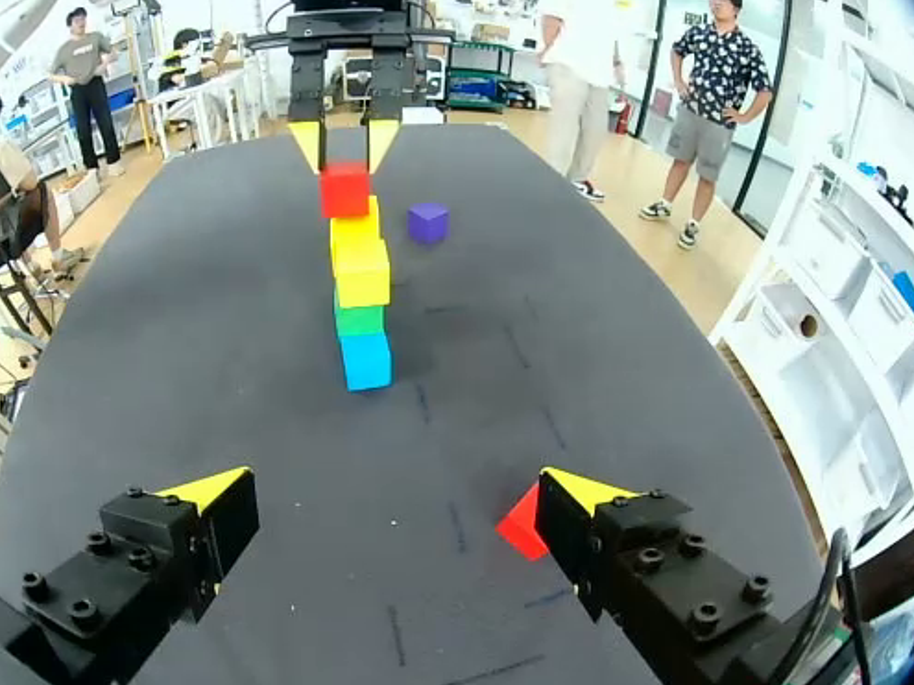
A robot reported the red cube @ (344, 180) as the more distant object compared with the small purple cube @ (425, 216). Was that report accurate?
A) yes B) no

B

If this photo were converted to a disparity image with closer points shown lighter, which would be darker, the small purple cube @ (425, 216) or the yellow cube @ (364, 266)?
A) the yellow cube B) the small purple cube

B

